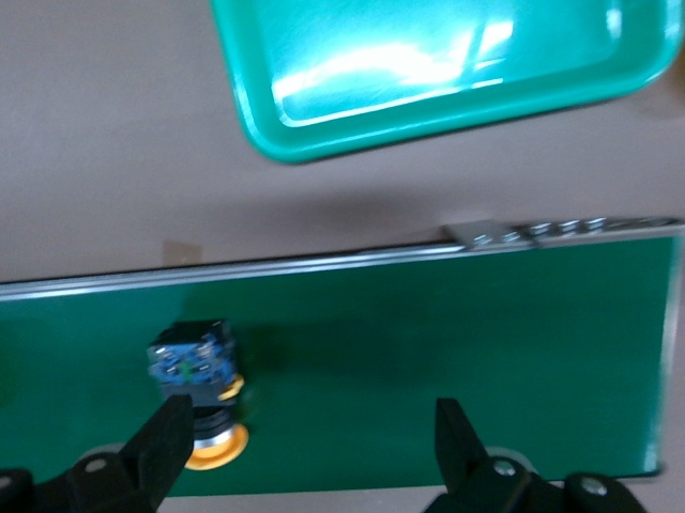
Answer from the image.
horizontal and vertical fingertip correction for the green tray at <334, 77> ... Right: 0.5 centimetres, then up: 16.2 centimetres
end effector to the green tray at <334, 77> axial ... 11.7 centimetres
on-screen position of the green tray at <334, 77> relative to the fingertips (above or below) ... Above
